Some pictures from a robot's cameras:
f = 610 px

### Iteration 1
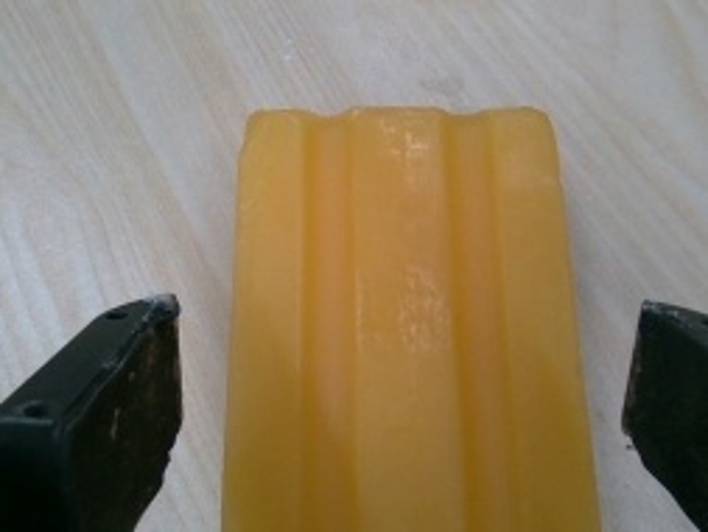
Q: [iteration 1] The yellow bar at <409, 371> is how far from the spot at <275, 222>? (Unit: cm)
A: 4.2 centimetres.

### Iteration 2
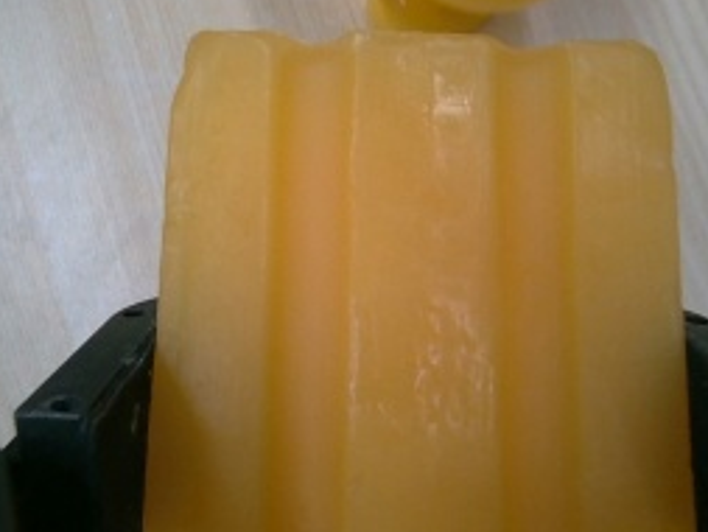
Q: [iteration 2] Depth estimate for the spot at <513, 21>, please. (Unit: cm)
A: 18.7 centimetres.
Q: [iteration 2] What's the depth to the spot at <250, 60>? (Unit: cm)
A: 8.2 centimetres.

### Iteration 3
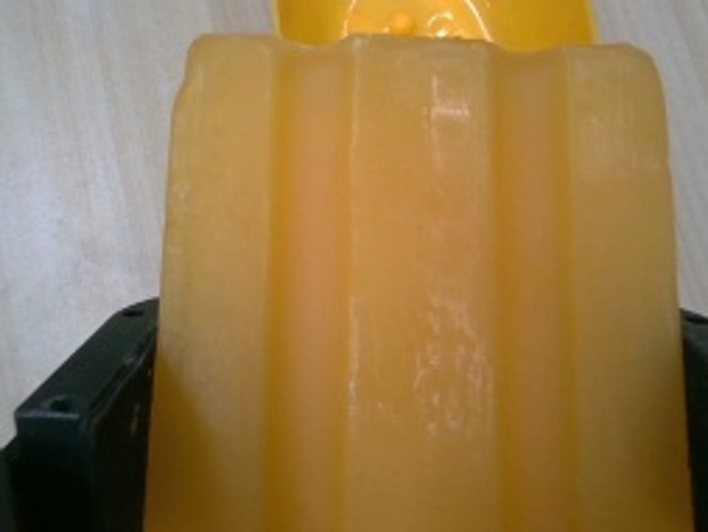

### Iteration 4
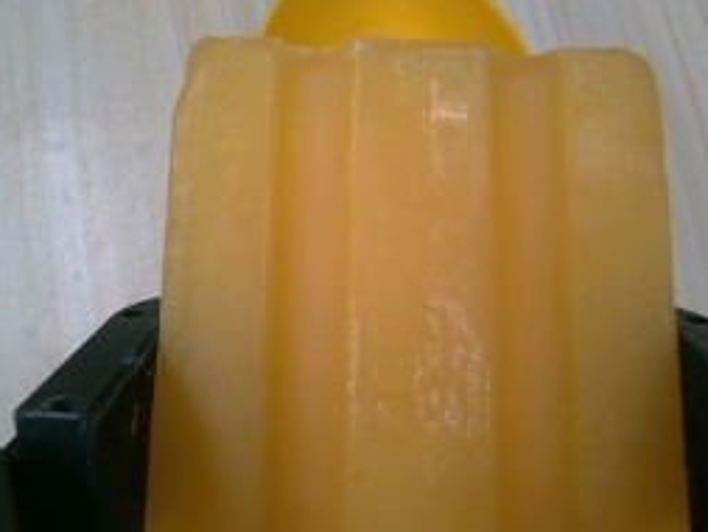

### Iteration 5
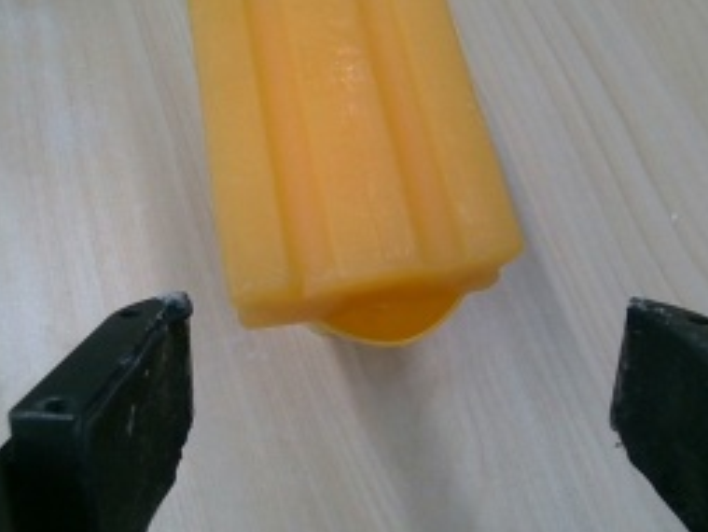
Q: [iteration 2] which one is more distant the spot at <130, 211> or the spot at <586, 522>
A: The spot at <130, 211>.
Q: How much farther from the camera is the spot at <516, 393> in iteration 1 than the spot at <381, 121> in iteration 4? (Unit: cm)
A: 4.0 centimetres.
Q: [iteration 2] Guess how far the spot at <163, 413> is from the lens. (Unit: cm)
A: 7.6 centimetres.
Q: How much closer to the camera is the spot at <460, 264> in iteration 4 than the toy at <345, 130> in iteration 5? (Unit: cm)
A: 7.7 centimetres.
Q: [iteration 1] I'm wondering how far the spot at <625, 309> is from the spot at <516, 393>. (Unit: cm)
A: 5.2 centimetres.
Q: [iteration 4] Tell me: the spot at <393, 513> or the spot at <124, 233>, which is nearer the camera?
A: The spot at <393, 513>.
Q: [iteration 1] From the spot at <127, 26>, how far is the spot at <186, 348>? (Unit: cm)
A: 9.9 centimetres.
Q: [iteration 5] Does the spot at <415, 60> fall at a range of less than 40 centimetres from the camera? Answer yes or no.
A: Yes.
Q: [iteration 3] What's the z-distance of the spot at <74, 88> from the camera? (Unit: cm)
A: 20.5 centimetres.
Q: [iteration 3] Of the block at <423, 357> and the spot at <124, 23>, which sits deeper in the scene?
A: The spot at <124, 23>.
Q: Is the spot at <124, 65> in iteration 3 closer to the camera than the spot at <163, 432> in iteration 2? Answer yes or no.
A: No.
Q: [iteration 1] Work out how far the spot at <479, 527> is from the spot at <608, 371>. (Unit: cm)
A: 5.9 centimetres.
